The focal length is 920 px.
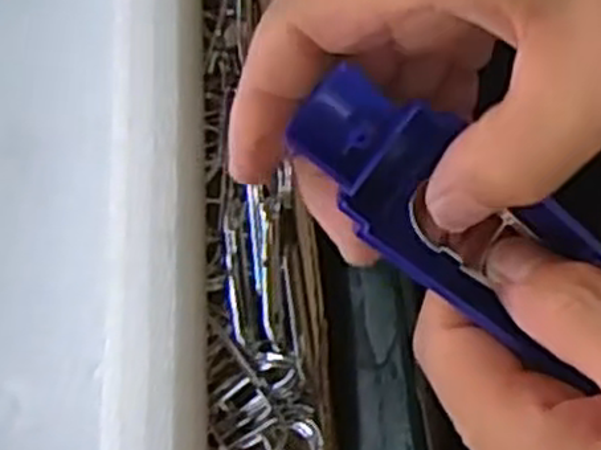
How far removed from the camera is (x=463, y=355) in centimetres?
24.4

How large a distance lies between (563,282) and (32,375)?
0.156 m

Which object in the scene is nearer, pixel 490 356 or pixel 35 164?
pixel 490 356

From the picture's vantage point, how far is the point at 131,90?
271 millimetres

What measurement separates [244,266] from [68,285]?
5.4cm

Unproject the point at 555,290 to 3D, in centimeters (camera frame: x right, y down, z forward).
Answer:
(6.5, 1.7, 23.2)

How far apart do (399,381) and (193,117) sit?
0.388 ft

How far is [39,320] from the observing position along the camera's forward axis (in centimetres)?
28.9

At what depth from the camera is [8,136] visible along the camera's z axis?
11.87 inches

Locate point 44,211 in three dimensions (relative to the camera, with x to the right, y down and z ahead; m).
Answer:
(-0.078, -0.005, 0.297)

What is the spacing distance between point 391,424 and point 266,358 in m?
0.052

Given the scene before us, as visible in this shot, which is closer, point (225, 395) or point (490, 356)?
point (490, 356)

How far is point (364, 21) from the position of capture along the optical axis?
21.8 cm

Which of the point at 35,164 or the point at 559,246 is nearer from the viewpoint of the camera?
the point at 559,246

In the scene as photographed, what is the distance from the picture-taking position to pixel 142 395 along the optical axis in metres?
0.250

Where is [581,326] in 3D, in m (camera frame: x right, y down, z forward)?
(0.070, 0.025, 0.227)

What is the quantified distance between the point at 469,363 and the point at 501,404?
1.5 centimetres

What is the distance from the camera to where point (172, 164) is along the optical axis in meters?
0.263

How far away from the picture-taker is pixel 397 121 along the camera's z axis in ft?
0.766

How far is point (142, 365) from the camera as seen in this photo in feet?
0.828

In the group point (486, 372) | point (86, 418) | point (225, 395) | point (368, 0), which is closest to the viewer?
point (368, 0)

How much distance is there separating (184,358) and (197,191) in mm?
45

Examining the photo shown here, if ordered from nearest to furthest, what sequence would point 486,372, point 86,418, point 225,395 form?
point 486,372, point 86,418, point 225,395
